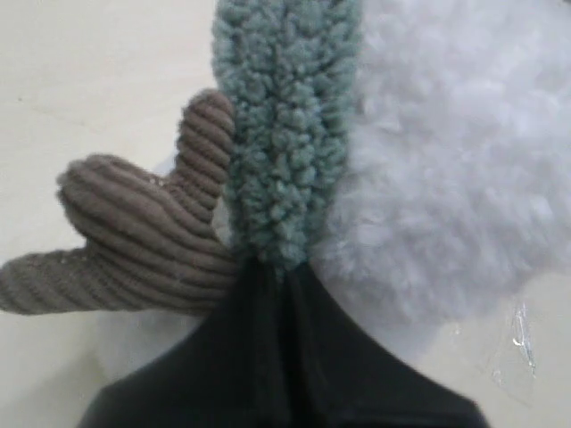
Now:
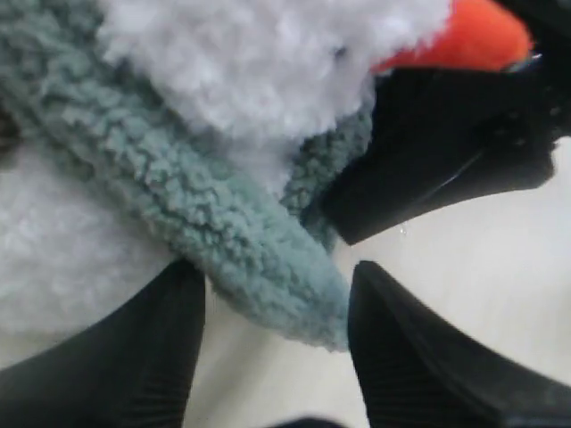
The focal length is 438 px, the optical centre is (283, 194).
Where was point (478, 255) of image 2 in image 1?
out of view
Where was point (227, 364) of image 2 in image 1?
out of view
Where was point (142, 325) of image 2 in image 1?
on the gripper
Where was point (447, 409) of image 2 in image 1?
on the gripper
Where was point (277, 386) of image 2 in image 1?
out of view
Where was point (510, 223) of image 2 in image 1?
out of view
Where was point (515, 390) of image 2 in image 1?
on the gripper
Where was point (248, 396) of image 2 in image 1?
out of view
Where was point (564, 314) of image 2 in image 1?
out of view
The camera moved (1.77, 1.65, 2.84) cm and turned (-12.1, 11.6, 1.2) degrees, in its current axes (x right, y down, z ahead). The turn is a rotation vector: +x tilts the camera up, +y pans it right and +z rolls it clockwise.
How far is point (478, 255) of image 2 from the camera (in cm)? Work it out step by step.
Same point in image 1: out of view, so can't triangulate
Depth by eye ≈ 33.0 cm
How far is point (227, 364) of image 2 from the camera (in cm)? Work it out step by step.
Same point in image 1: out of view, so can't triangulate
Depth by eye ≈ 19.6 cm
